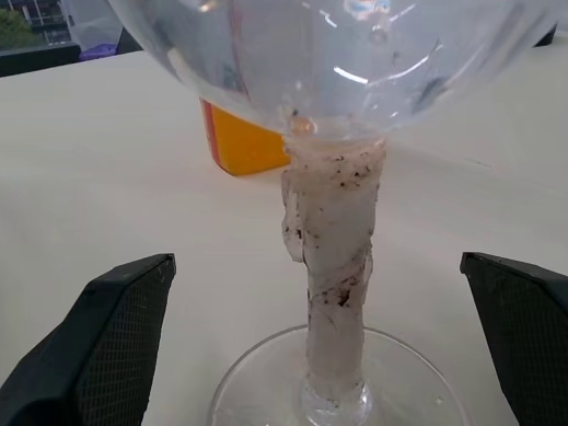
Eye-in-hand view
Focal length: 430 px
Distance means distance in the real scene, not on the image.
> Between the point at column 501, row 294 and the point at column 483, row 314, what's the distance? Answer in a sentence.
Going straight from the point at column 501, row 294 to the point at column 483, row 314 covers 0.9cm.
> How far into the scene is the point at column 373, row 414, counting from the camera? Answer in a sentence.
From the viewpoint of this photo, the point at column 373, row 414 is 11.4cm away.
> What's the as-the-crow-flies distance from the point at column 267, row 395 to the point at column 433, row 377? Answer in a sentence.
Measured in 3D, the distance from the point at column 267, row 395 to the point at column 433, row 377 is 4.7cm.
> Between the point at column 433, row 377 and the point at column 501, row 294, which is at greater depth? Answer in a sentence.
Of the point at column 433, row 377 and the point at column 501, row 294, the more distant from the viewpoint is the point at column 433, row 377.
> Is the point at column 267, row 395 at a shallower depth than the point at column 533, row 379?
No
